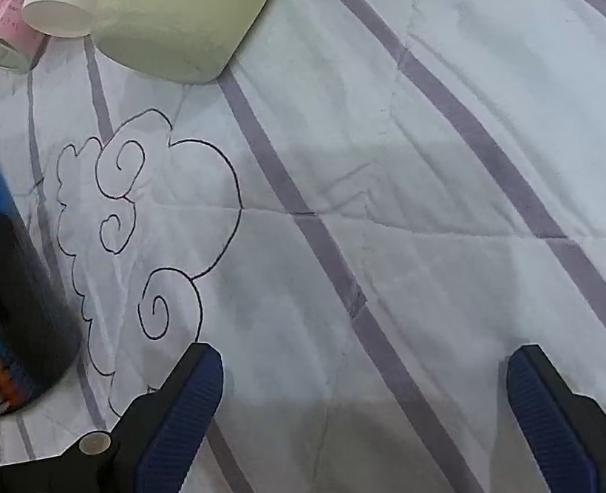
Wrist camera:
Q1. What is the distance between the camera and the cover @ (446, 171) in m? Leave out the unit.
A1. 0.132

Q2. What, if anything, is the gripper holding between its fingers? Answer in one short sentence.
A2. The gripper is not holding anything between its fingers.

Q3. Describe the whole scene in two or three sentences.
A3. A creased white cloth with greyish-purple stripes fills most of the view, with a swirly, cloud-like outline drawn on it in dark lines. A pale green rounded object sits at the top, next to smaller white and pink ones, and a dark cylindrical object with blue and orange areas is at the left edge. Two dark gripper fingers reach in from the bottom, spread apart.

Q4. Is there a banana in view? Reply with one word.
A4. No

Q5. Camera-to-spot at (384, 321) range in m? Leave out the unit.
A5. 0.131

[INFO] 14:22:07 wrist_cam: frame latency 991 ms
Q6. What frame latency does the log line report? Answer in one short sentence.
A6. The reported frame latency is 991 ms.

